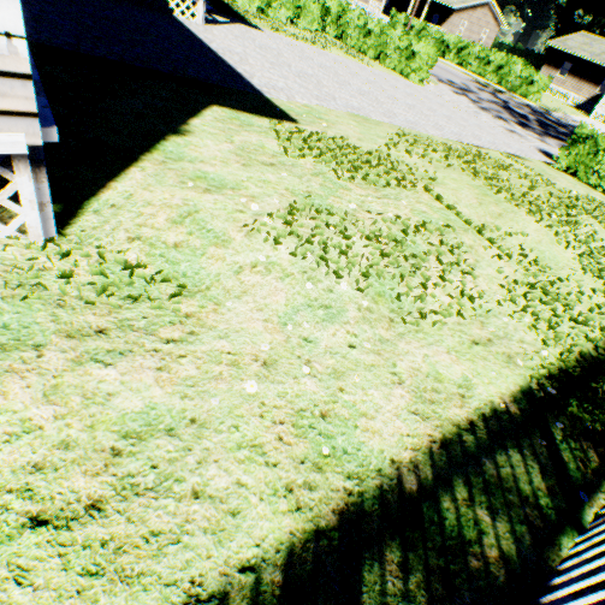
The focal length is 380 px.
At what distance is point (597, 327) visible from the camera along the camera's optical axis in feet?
17.3

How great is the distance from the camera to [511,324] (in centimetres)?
475

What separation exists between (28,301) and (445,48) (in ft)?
148

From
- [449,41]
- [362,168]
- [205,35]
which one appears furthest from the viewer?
[449,41]

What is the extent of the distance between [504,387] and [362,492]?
6.91ft

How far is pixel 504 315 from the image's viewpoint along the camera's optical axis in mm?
4846

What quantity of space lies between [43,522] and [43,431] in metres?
0.51

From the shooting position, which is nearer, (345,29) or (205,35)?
(205,35)

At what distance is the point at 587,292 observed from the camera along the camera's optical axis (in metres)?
6.07

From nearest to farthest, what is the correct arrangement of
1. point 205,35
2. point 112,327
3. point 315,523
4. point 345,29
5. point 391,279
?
point 315,523, point 112,327, point 391,279, point 205,35, point 345,29

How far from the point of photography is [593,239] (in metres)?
7.55

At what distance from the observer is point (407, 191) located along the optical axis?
5.85 meters

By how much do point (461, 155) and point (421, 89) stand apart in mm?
14923

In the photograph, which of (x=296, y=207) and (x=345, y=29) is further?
(x=345, y=29)

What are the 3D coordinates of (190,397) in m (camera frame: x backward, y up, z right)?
(-2.78, -0.65, -0.77)

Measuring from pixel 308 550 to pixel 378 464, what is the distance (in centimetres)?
78

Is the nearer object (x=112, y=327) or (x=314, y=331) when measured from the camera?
(x=112, y=327)

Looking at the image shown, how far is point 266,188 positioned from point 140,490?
11.6ft

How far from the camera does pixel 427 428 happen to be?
3.21 m

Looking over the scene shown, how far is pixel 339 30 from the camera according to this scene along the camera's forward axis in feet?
83.2

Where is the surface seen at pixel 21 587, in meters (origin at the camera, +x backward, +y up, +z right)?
(-1.88, -1.27, -1.25)

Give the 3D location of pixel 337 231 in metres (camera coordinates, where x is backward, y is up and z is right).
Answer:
(-4.46, 0.84, 0.42)

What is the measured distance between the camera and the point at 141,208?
3.88 m
